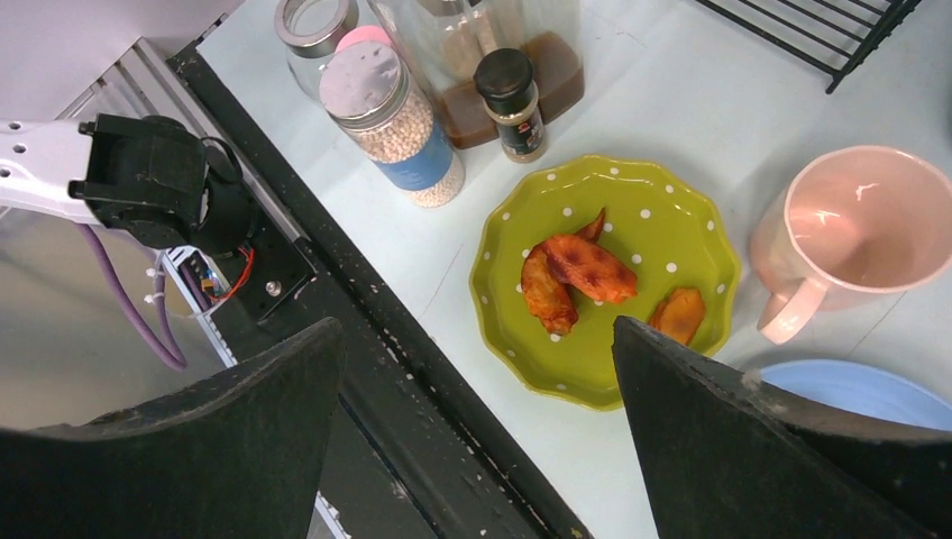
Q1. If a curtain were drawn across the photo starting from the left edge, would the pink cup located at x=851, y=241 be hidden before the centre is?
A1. No

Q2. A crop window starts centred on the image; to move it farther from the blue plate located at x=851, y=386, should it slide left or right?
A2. Left

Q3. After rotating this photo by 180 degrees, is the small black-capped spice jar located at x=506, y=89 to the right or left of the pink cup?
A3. Right

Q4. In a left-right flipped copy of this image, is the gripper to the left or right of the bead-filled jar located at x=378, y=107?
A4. Left

